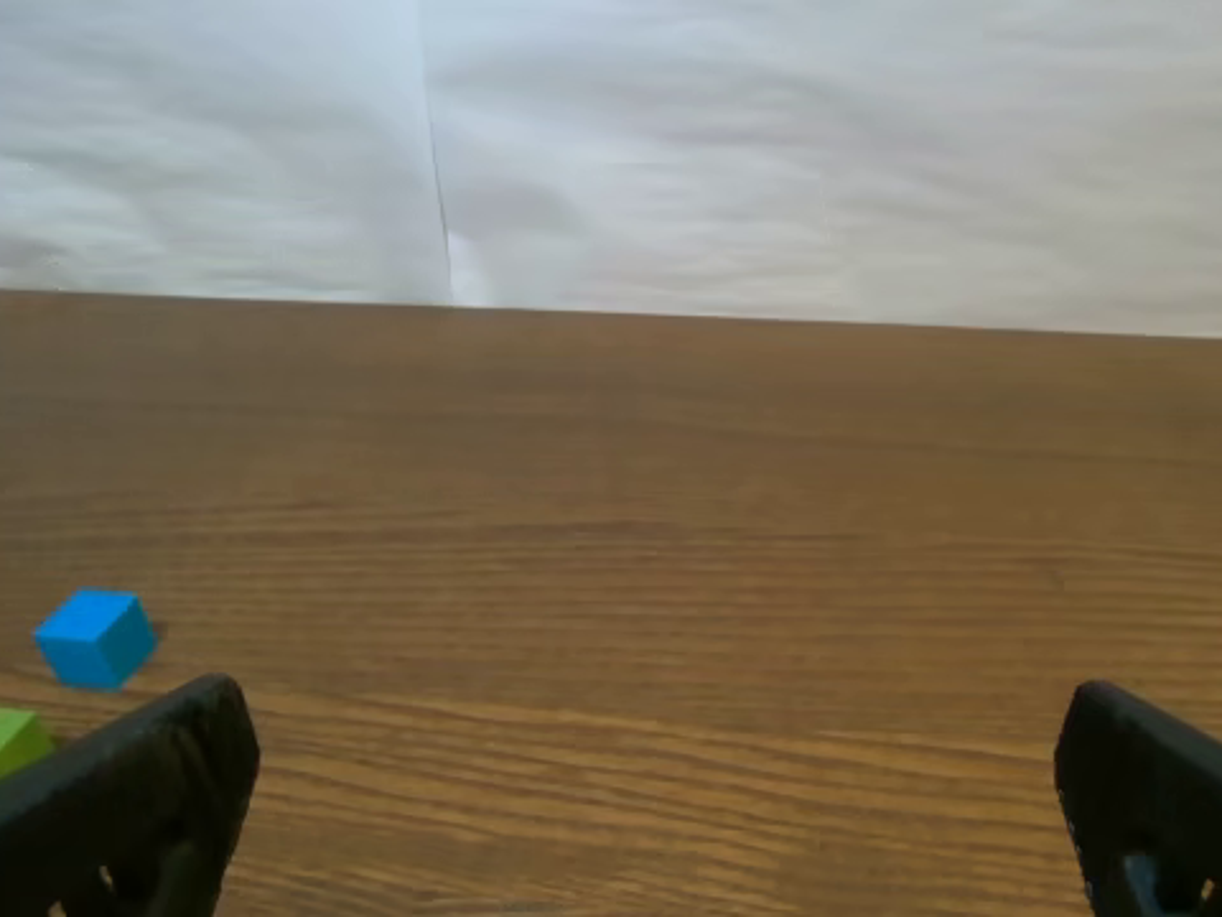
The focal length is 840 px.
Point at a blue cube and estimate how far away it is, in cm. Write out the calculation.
Pixel: (92, 638)
Opposite edges: (59, 678), (136, 600)
Apparent span = √((136 − 59)² + (678 − 600)²) = 110 px
True span ≈ 4.0 cm
Depth = focal length × true span / apparent span = 840 × 4.0 / 110 = 30.5 cm
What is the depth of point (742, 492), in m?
0.442
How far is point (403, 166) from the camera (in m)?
0.603
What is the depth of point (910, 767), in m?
0.295
